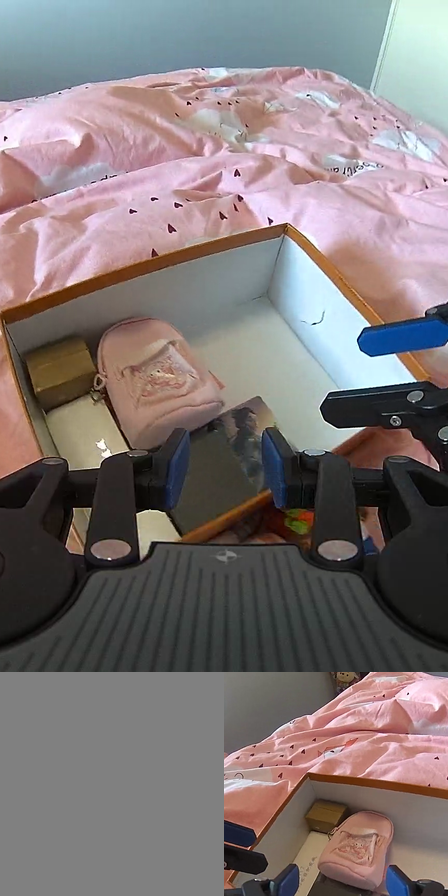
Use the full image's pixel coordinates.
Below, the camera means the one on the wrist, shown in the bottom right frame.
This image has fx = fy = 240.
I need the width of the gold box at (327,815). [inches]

Roughly 2.5 inches

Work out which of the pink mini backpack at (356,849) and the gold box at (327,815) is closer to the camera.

The pink mini backpack

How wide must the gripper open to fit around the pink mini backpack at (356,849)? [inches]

Roughly 3.4 inches

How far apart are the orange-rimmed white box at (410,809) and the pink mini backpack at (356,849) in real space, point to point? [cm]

Roughly 9.8 centimetres

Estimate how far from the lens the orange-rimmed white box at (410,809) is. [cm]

Roughly 33.8 centimetres

